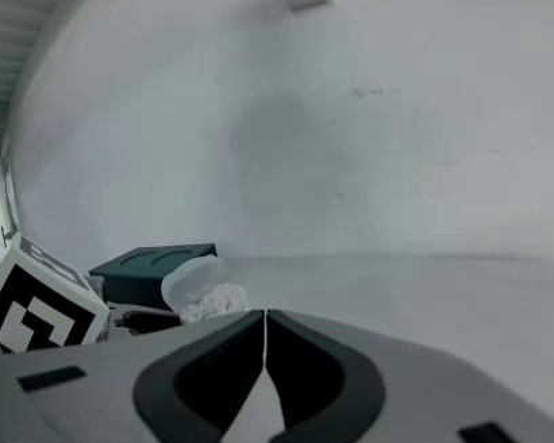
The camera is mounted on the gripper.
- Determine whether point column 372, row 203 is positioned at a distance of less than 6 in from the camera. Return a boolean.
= false
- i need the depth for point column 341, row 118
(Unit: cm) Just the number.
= 34.5
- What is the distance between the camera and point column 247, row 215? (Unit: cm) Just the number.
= 44.9
